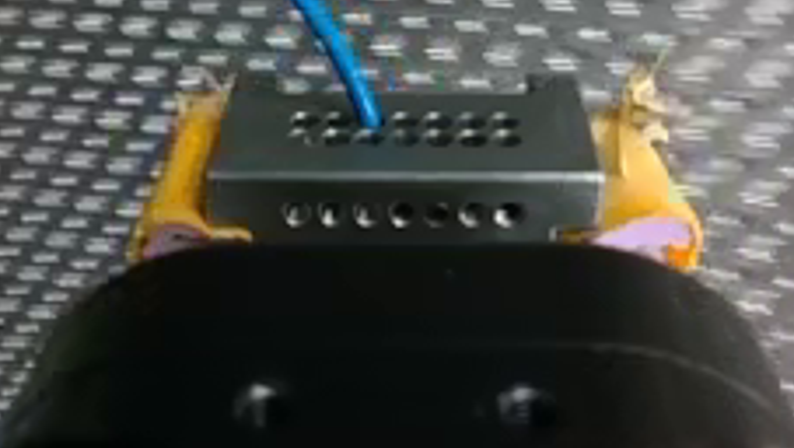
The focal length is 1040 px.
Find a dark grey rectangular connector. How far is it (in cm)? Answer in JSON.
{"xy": [477, 169], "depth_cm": 11.4}
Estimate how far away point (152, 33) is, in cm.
39.0
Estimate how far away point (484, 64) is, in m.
0.347
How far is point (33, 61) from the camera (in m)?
0.416
